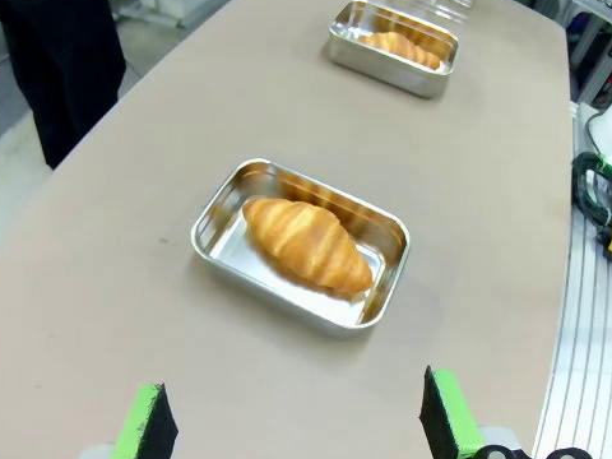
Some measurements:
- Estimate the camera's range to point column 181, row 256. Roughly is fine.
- Point column 181, row 256 is at a depth of 45 centimetres.
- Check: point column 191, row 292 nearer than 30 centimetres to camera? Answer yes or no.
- No.
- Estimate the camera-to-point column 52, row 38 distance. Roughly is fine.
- The range from the camera to point column 52, row 38 is 87 centimetres.
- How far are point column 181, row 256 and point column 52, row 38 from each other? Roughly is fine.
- The vector from point column 181, row 256 to point column 52, row 38 has a length of 76 centimetres.
